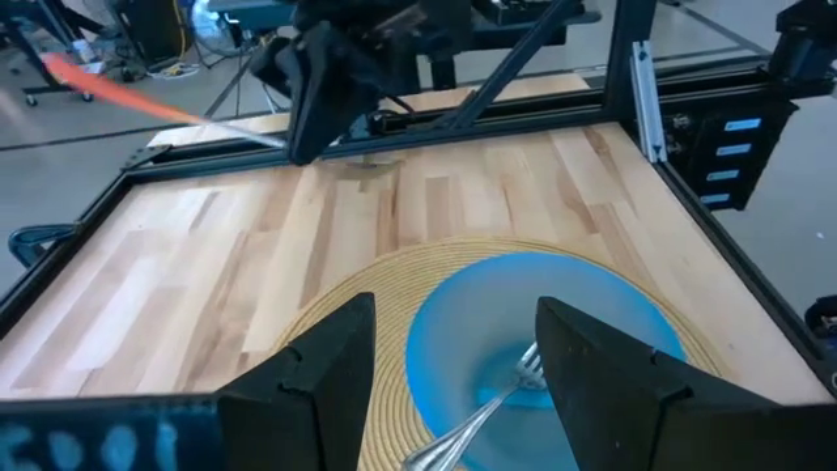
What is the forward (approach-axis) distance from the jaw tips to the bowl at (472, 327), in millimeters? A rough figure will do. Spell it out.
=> One hundred ninety-eight millimetres
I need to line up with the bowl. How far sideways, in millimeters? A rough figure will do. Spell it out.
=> Twenty-nine millimetres right
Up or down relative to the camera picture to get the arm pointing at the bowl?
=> Down
